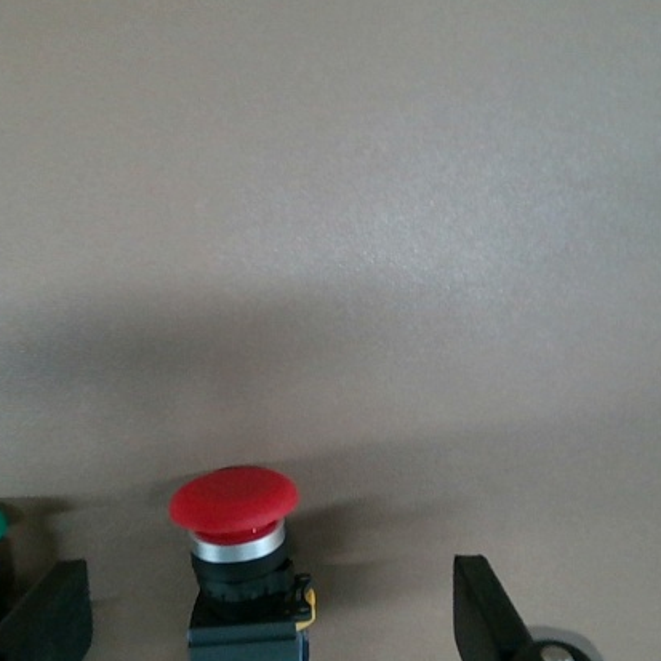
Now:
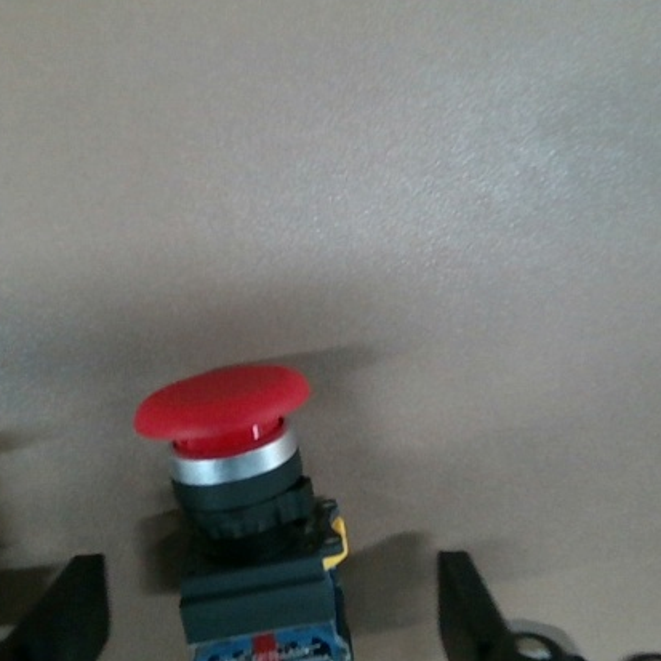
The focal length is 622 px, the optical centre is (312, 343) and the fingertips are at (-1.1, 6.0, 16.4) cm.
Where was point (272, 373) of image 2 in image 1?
[275, 480]
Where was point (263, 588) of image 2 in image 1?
[250, 640]
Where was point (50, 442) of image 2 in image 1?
[100, 508]
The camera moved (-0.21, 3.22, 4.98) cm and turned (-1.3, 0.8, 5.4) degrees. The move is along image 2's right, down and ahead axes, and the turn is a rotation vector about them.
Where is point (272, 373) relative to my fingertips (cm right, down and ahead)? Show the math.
Same point in image 1: (275, 480)
Lens distortion: small
Without the rotation = (275, 480) rotated by (1.3, -0.8, -5.4) degrees = (279, 469)
Shift in y = 469 − 373 = 96 px
Pixels from centre = 469 − 343 = 126 px
Depth = (focal length × move down − pixels from centre × move ahead) / shift = (622 × 3.22 − 126 × 4.98) / 96 = (2002.84 − 627.48) / 96 = 1375.36 / 96 = 14.3 cm
Right of the camera = (x − centre x) × depth / focal length = (272 − 312) × 14.3 / 622 = -0.9 cm
Down from the camera = (y − centre y) × depth / focal length = (373 − 343) × 14.3 / 622 = 0.7 cm
Offset = (right, down, depth) − fingertips = (-0.9, 0.7, 14.3) − (-1.1, 6.0, 16.4) = (0.2, -5.3, -2.1) cm
Between the fingers? no
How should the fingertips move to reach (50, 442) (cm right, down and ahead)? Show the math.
Same point in image 1: (100, 508)
Lens distortion: small
Without the rotation = (100, 508) rotated by (1.3, -0.8, -5.4) degrees = (107, 513)
Shift in y = 513 − 442 = 71 px
Pixels from centre = 513 − 343 = 170 px
Depth = (focal length × move down − pixels from centre × move ahead) / shift = (622 × 3.22 − 170 × 4.98) / 71 = (2002.84 − 846.6) / 71 = 1156.24 / 71 = 16.3 cm
Right of the camera = (x − centre x) × depth / focal length = (50 − 312) × 16.3 / 622 = -6.9 cm
Down from the camera = (y − centre y) × depth / focal length = (442 − 343) × 16.3 / 622 = 2.6 cm
Offset = (right, down, depth) − fingertips = (-6.9, 2.6, 16.3) − (-1.1, 6.0, 16.4) = (-5.8, -3.4, -0.1) cm
Between the fingers? no
